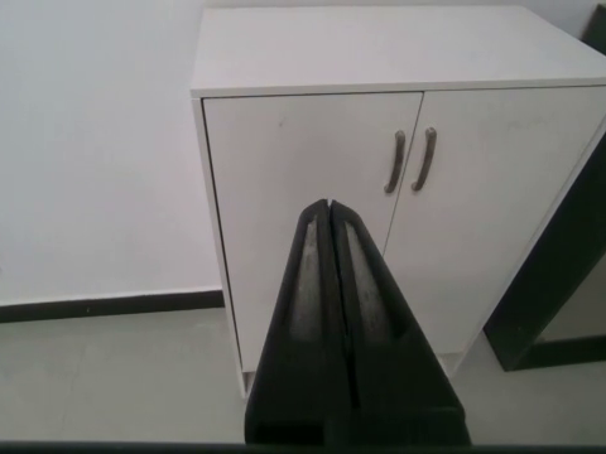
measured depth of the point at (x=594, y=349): 117.1 centimetres.
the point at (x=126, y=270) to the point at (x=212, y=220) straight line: 65.7 centimetres.
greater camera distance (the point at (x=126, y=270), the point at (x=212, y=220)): The point at (x=126, y=270).
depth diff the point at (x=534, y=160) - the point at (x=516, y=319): -48.5 centimetres.
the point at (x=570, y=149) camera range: 63.0 centimetres.
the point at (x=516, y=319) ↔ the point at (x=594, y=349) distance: 27.0 centimetres.
